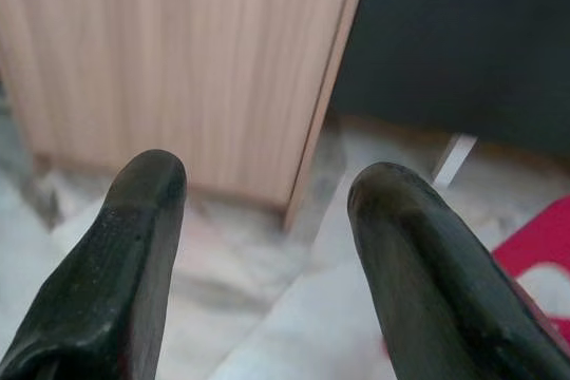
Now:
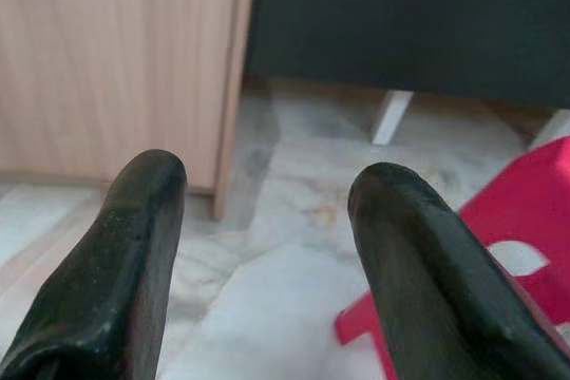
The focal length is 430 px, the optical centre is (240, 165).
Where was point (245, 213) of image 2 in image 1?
[310, 231]
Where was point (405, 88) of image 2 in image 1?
[472, 132]
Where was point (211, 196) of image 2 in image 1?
[282, 213]
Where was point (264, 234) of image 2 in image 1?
[325, 252]
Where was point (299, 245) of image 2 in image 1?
[356, 265]
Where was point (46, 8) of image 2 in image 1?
[181, 46]
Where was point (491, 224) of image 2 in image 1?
[528, 251]
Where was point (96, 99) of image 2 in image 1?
[203, 119]
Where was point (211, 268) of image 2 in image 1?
[277, 274]
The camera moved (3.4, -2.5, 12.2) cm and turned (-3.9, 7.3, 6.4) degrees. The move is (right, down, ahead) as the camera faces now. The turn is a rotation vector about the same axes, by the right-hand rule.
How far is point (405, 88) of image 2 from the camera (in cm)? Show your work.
In image 1: (472, 132)
Lens distortion: small
With the camera's turn undone = (472, 132) rotated by (3.9, -7.3, -6.4) degrees = (401, 84)
Parallax in x = 401 - 405 = -4 px, too small to triangulate
Estimated depth ≈ 77.8 cm
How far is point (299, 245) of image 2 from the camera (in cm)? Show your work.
In image 1: (356, 265)
Lens distortion: small
With the camera's turn undone = (356, 265) rotated by (3.9, -7.3, -6.4) degrees = (306, 222)
Parallax in y = 222 - 245 = -23 px
Pixels from centre = 222 - 165 = 57 px
Depth = (focal length · move down - pixels from centre · move ahead) / parallax = (430 · (-2.5) - 57 · 12.2) / (-23) = (-1075 - 695.4) / (-23) = -1770.4 / (-23) = 77.0 cm
